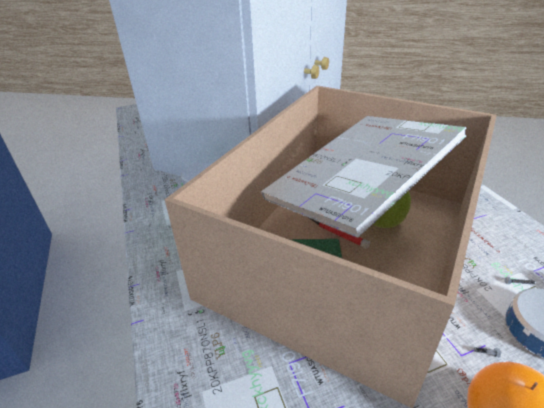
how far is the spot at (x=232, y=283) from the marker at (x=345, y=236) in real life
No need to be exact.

226 mm

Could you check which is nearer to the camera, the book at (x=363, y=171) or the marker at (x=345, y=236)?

the book

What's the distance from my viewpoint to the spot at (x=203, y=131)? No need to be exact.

670 mm

